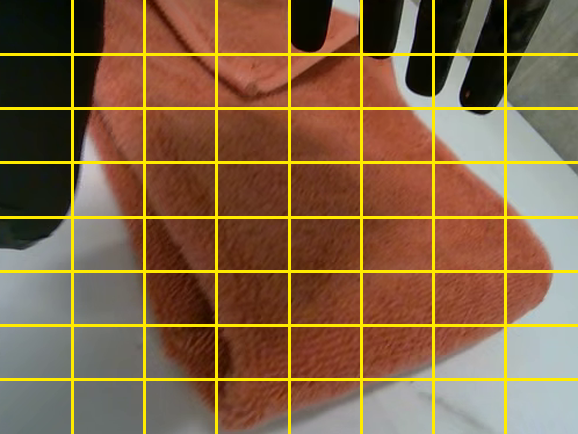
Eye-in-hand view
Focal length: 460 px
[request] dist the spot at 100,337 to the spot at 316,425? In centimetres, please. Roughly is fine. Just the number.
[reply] 8
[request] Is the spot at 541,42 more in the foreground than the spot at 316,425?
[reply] no
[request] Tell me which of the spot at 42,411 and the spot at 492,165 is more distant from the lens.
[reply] spot at 492,165
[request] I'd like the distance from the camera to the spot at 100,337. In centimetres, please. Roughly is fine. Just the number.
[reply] 14
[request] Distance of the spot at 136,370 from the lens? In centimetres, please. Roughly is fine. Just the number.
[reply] 14
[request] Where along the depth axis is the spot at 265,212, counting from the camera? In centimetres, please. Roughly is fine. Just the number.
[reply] 16
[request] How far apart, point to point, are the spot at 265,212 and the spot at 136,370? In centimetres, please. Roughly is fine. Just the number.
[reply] 6
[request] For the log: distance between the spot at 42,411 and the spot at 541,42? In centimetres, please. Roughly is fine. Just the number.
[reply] 68
